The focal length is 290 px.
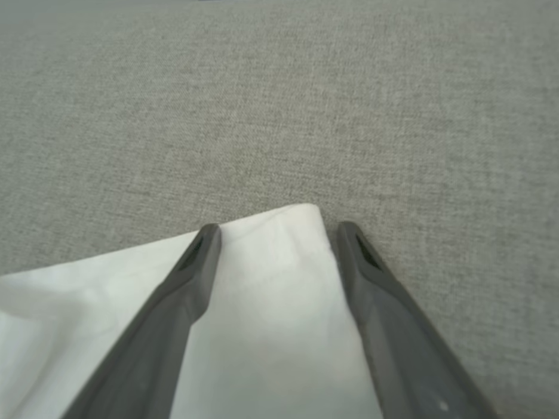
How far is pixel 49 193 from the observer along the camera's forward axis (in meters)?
0.12

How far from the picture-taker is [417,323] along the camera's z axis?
6.7 centimetres

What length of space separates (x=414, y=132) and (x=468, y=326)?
0.213ft

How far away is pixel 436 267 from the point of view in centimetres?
9.1

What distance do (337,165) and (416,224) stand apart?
33mm

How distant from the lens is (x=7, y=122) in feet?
0.48

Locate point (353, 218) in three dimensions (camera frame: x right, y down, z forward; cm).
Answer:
(2.5, 0.3, 10.0)

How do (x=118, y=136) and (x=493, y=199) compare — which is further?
(x=118, y=136)

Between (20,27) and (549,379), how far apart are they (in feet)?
1.04

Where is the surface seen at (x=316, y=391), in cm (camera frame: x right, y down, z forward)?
(1.0, 5.1, 8.3)

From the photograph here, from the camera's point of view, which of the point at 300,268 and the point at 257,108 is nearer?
the point at 300,268

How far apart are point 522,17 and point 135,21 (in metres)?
0.19

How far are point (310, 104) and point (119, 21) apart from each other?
0.14 m

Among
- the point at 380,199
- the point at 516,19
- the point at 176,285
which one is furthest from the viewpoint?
the point at 516,19

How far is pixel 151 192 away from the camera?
0.380 feet

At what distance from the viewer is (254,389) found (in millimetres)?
86

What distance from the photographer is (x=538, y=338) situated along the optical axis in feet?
0.27

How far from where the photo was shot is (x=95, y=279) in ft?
0.35

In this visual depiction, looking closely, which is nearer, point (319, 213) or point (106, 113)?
point (319, 213)

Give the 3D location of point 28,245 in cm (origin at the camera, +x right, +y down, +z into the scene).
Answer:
(-10.6, 1.5, 11.8)

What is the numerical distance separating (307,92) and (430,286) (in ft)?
0.28

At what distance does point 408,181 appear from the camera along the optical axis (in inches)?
3.99

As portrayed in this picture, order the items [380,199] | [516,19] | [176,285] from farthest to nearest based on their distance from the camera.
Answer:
1. [516,19]
2. [380,199]
3. [176,285]
